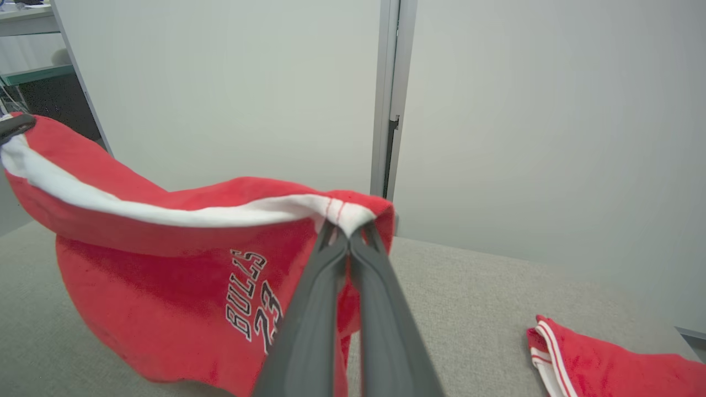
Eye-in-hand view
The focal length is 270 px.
What's the range from the camera to pixel [413, 81]? [centimeters]
56.9
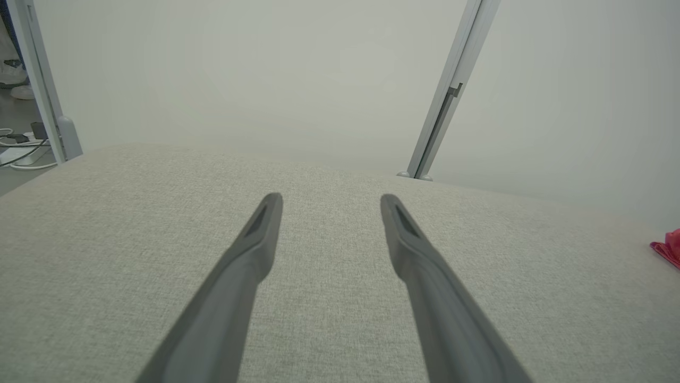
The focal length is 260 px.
What's the range from the camera to pixel [238, 47]? [centimeters]
60.3
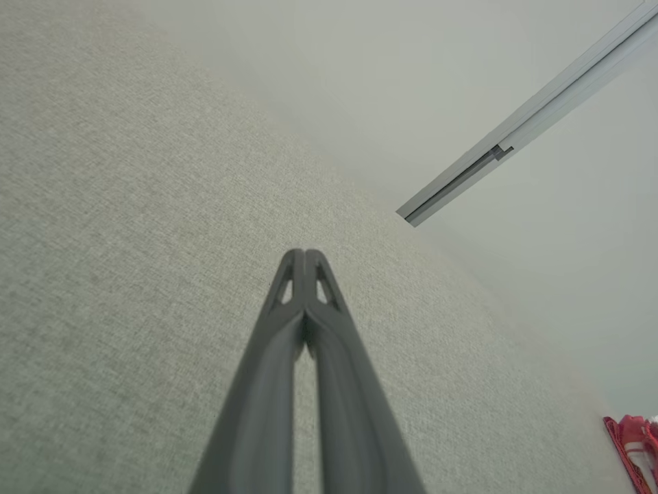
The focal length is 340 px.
What's the range from the camera to pixel [566, 193]? [centimeters]
69.2
